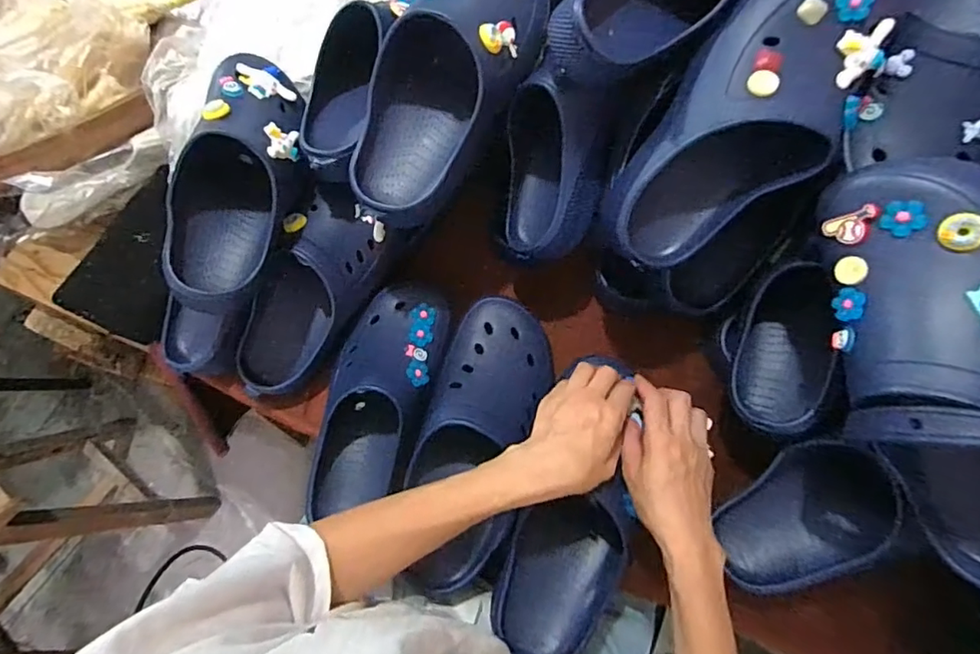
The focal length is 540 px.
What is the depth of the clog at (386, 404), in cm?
54.7
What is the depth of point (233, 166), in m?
0.460
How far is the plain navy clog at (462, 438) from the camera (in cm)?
54.2
